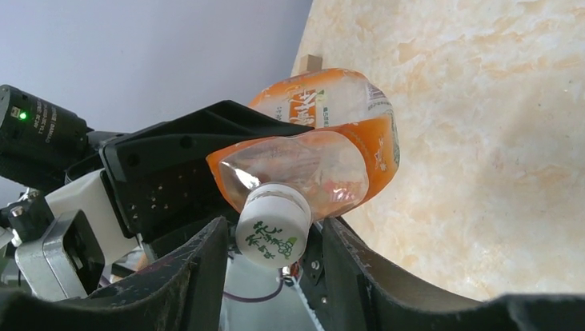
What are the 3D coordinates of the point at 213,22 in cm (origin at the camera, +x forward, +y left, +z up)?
(70.3, 16.1, 28.9)

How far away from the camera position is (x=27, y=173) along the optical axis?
232mm

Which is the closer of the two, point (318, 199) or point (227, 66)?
point (318, 199)

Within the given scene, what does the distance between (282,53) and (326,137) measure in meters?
0.651

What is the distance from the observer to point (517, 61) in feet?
1.033

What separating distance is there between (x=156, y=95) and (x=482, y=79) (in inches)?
23.83

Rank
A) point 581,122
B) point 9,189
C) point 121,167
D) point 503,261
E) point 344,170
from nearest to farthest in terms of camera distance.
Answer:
1. point 344,170
2. point 121,167
3. point 581,122
4. point 503,261
5. point 9,189

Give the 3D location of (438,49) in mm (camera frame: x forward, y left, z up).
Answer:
(396, -165, 131)

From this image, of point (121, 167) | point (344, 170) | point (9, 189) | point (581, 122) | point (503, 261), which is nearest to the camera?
point (344, 170)

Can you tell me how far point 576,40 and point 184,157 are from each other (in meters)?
0.311

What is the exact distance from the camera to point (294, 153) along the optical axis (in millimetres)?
177

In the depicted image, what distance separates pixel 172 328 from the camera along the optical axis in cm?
6.8

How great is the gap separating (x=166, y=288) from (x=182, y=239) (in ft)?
0.520

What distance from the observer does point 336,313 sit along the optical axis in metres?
0.110

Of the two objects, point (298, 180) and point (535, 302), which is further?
point (298, 180)

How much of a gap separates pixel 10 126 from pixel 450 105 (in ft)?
1.263

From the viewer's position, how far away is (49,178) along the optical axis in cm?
24.1

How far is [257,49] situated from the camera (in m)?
0.757

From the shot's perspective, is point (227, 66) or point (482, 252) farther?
point (227, 66)

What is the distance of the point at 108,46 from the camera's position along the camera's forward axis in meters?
0.651

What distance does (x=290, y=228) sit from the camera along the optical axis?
13.5cm

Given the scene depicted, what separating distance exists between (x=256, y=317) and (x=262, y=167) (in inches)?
25.15

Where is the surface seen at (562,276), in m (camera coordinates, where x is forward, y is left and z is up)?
(0.261, -0.204, -0.084)
